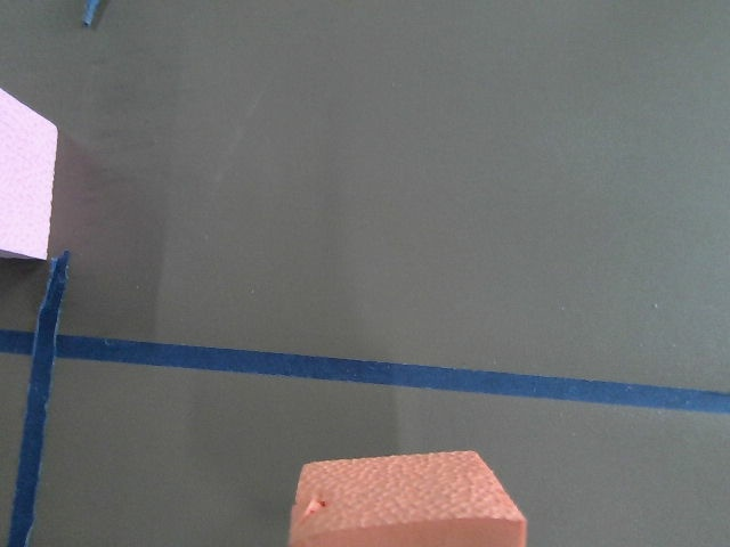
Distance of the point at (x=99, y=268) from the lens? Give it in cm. about 23.6 centimeters
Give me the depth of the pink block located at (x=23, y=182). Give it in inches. about 8.5 inches
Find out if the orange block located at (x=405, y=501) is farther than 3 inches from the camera yes
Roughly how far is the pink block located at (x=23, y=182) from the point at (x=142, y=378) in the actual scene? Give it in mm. about 94 millimeters
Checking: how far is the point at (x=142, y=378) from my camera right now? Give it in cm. about 23.1 centimeters
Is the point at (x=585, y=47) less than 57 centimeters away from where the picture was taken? yes
